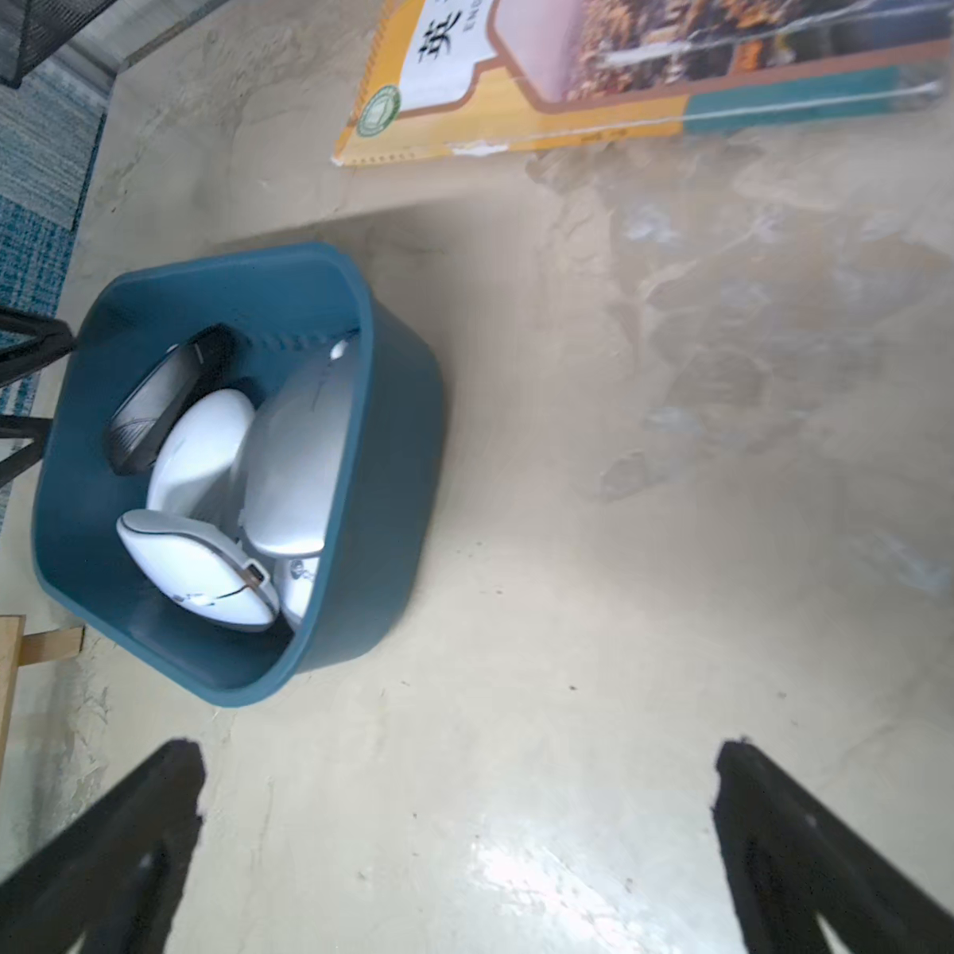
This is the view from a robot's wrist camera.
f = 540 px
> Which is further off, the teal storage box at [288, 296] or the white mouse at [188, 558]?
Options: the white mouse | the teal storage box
the teal storage box
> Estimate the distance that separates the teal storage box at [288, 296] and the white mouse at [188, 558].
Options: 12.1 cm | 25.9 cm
12.1 cm
